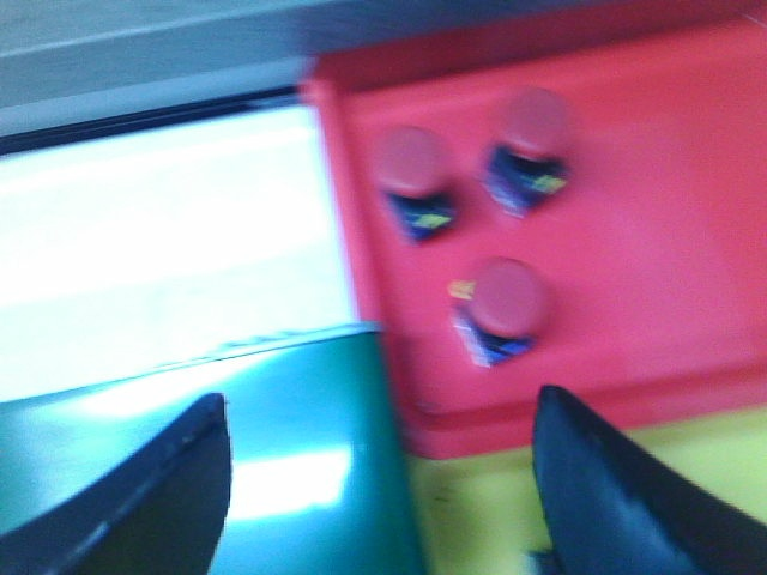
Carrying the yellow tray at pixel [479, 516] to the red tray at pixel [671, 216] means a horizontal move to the right in the frame.
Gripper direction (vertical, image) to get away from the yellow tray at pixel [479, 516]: up.
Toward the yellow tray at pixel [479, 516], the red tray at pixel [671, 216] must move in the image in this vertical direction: down.
